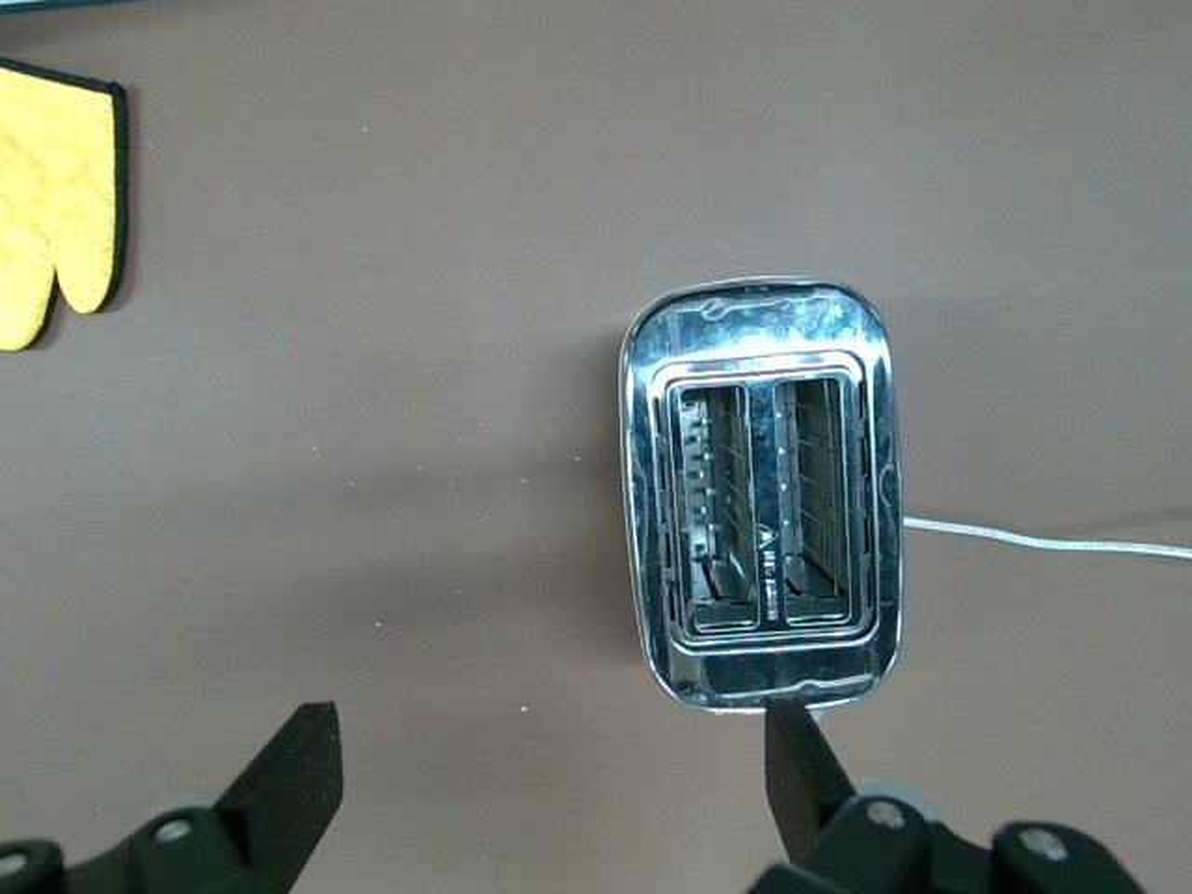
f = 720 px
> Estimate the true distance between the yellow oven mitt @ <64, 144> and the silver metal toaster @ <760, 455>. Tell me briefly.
~0.598 m
